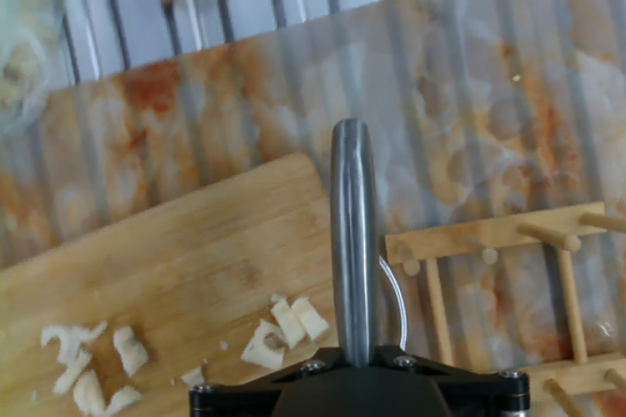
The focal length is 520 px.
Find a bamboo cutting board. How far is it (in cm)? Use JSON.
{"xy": [177, 272], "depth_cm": 38.0}
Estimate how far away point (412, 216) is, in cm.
39.2
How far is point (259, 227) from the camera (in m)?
0.377
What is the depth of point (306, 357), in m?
0.381
